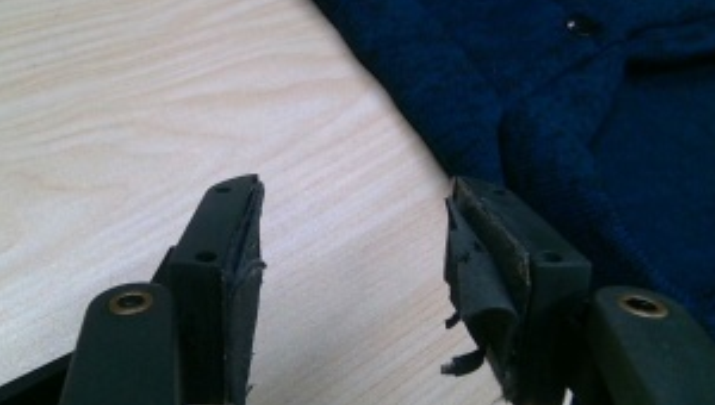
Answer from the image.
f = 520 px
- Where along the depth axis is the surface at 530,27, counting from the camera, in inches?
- 8.3 in
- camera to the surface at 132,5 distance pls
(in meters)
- 0.192 m
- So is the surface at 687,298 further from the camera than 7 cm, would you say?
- Yep
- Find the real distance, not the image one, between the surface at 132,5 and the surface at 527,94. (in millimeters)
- 152 mm
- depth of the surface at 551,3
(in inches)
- 8.8 in
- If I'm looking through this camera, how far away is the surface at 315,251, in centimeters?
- 15.2 cm
